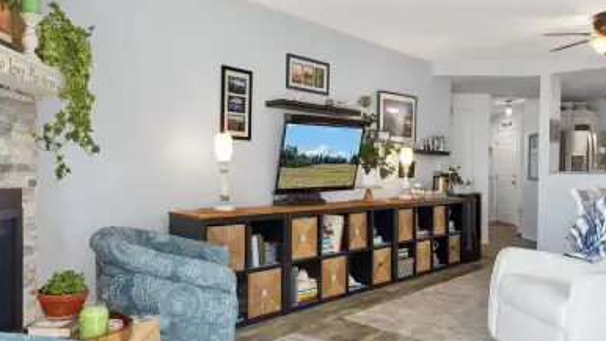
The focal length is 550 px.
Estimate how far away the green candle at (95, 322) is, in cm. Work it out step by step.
Edges: (93, 304), (93, 338)
Physical size ≈ 13.1 cm
Size in pixels = 338 - 304 = 34 px
Depth = focal length * physical size / size in pixels = 550 * 13.1 / 34 = 211.9 cm
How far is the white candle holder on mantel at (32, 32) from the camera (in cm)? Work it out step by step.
Edges: (32, 12), (26, 55)
Physical size ≈ 17.7 cm
Size in pixels = sqrt((32 - 26)^2 + (55 - 12)^2) = 43 px
Depth = focal length * physical size / size in pixels = 550 * 17.7 / 43 = 226.4 cm
